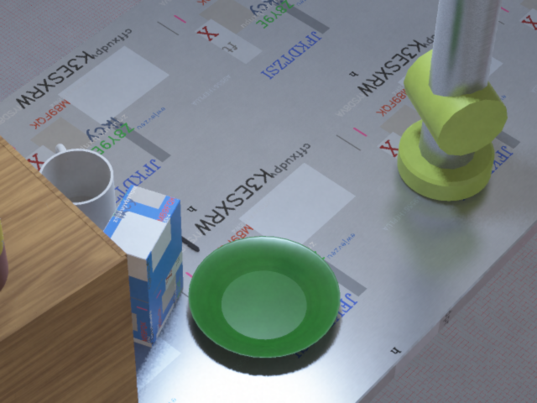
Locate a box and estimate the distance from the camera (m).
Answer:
(149, 257), 1.629 m

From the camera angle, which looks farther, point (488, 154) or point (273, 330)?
point (488, 154)

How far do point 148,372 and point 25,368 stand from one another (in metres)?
0.359

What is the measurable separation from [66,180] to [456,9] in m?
0.517

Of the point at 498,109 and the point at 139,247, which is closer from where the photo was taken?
the point at 139,247

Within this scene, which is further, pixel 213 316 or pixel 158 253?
pixel 213 316

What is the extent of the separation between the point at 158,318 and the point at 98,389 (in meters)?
0.250

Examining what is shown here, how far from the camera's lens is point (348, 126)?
1976 millimetres

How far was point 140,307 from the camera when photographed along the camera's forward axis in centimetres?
169.0

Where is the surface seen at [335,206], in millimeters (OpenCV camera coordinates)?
(82, 7, 1886)

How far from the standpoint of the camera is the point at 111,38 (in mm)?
2073

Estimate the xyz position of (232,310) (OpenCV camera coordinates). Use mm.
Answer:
(-42, 126, 1775)

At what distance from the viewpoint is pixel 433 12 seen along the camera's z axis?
2.121m

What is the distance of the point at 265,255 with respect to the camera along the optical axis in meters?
1.818

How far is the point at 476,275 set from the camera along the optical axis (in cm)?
182.1

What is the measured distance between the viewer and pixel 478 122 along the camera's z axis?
180.8 centimetres

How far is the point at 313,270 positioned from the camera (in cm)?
180.1

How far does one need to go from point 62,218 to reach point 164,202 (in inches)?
10.74
